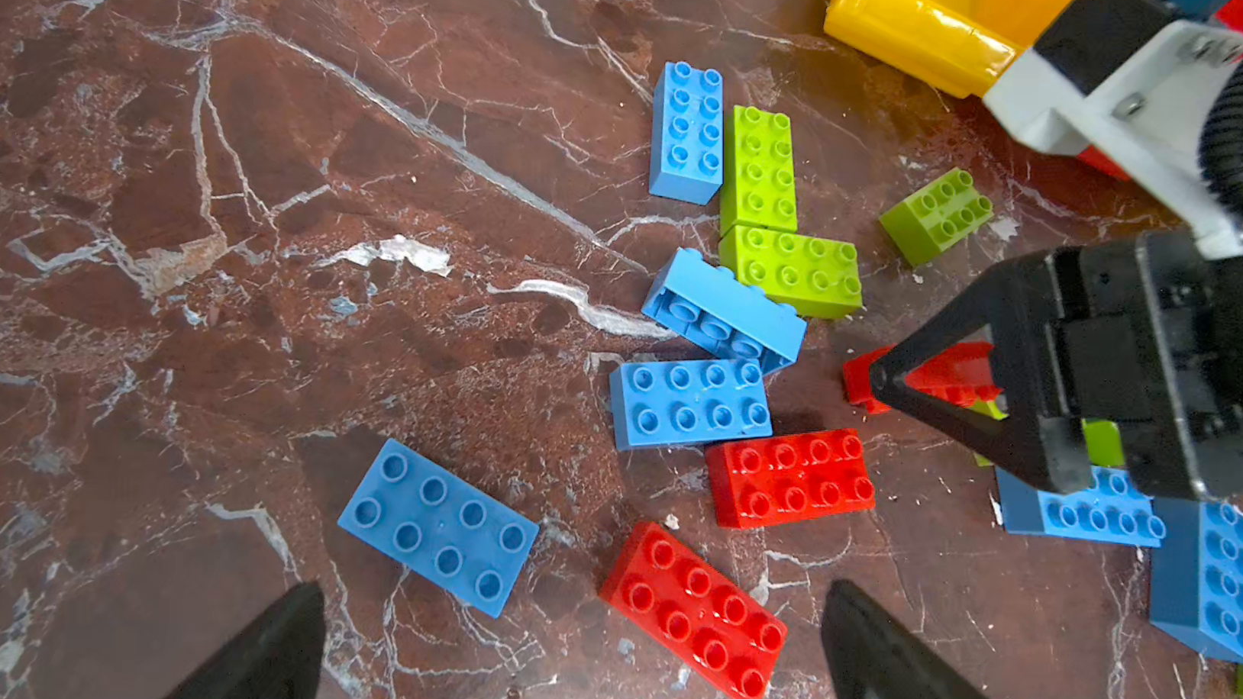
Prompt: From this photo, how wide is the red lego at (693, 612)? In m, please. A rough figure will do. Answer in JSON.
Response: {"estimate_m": 0.03}

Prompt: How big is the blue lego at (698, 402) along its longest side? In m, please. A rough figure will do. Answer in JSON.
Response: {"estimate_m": 0.07}

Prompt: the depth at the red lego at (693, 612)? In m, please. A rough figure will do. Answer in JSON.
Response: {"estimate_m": 0.19}

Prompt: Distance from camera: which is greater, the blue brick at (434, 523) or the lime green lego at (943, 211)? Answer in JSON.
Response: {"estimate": "lime green lego"}

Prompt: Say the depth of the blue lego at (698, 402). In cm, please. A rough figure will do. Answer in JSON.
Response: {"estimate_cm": 22}

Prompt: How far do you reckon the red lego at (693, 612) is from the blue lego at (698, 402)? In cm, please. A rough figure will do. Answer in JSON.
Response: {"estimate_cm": 7}

